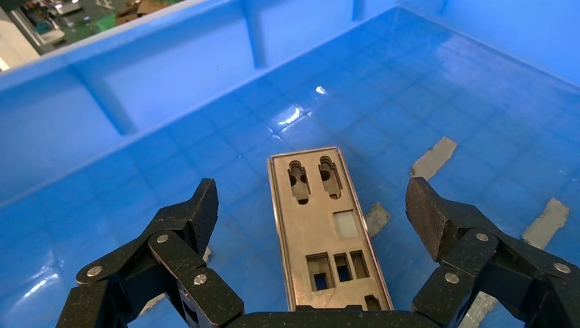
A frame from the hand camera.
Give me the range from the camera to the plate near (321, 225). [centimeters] 15.6 centimeters
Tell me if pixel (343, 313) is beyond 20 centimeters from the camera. nope
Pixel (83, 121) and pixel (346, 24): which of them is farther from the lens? pixel (346, 24)
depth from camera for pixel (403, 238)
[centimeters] 17.1 centimeters
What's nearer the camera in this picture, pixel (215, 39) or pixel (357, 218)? pixel (357, 218)
